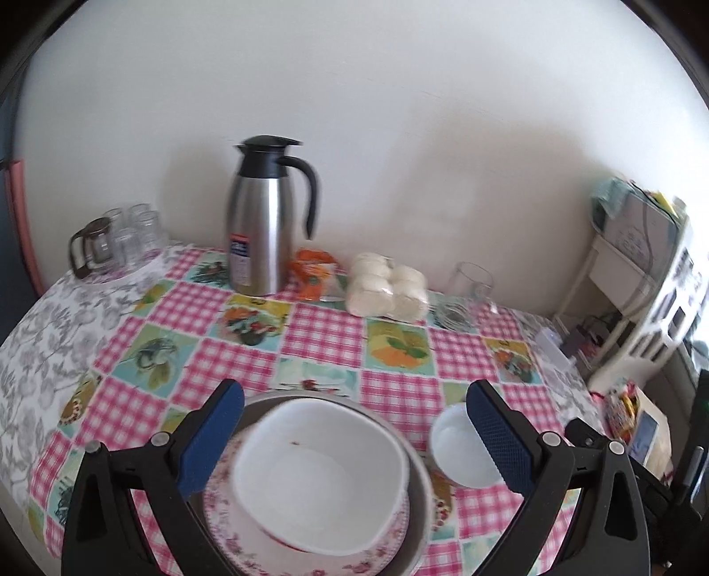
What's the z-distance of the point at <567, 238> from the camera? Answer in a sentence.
From the lens, the point at <567, 238> is about 52.6 cm away.

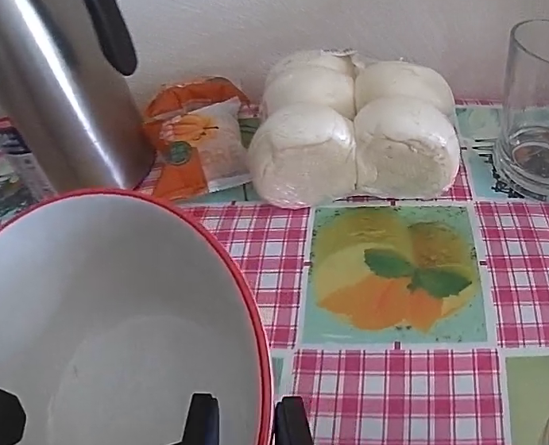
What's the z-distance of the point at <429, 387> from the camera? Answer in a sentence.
From the lens, the point at <429, 387> is about 25.1 cm away.

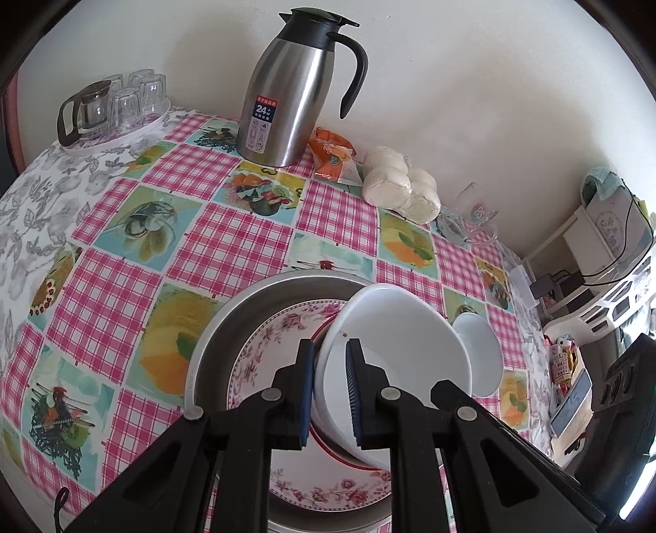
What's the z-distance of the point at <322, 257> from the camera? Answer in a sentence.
From the lens, the point at <322, 257> is about 31.6 cm away.

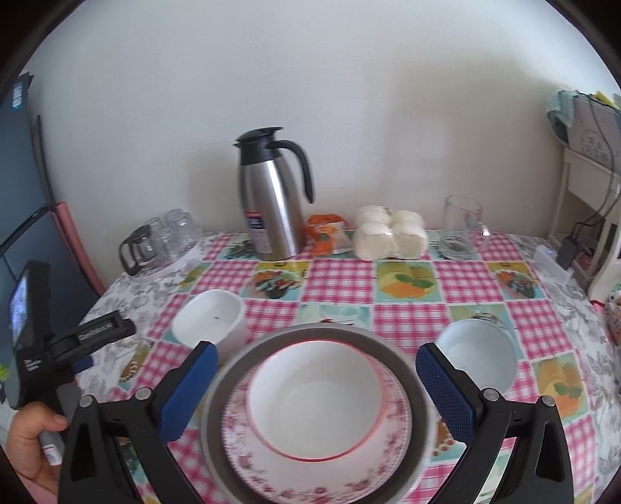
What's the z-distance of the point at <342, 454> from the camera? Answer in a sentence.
From the lens, the point at <342, 454> is about 13.2 cm away.

